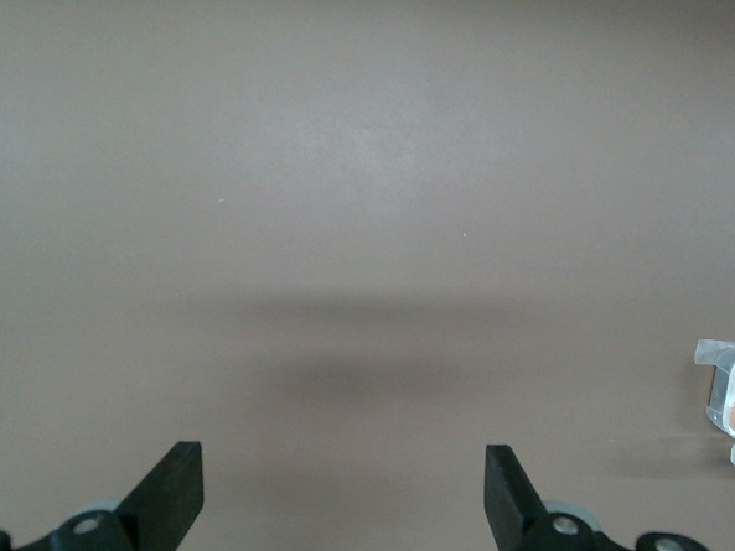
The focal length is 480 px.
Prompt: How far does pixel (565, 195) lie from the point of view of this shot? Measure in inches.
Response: 20.9 inches.

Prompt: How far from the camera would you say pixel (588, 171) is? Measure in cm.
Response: 52.8 centimeters.

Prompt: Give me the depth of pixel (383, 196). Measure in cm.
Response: 53.3 centimeters.

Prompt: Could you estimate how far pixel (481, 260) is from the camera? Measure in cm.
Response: 54.2 centimeters.

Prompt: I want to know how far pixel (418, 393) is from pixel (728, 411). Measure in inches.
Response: 13.8 inches.

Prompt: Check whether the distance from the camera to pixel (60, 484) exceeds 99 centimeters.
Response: No.

